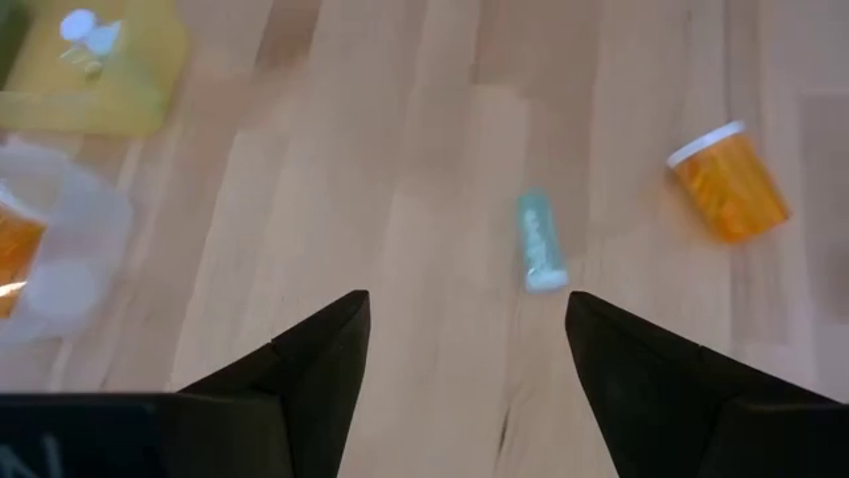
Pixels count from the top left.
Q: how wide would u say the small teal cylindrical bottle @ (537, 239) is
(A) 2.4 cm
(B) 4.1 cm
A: (A)
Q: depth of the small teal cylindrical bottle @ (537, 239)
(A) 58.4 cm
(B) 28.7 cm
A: (B)
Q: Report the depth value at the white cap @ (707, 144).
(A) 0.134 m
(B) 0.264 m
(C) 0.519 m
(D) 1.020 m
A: (B)
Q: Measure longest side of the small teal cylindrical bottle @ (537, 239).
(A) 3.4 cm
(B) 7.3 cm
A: (B)
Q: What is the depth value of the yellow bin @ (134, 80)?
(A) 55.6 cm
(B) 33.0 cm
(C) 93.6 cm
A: (B)
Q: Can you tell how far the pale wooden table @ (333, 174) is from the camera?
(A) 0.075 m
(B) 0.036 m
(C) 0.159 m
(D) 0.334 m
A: (D)
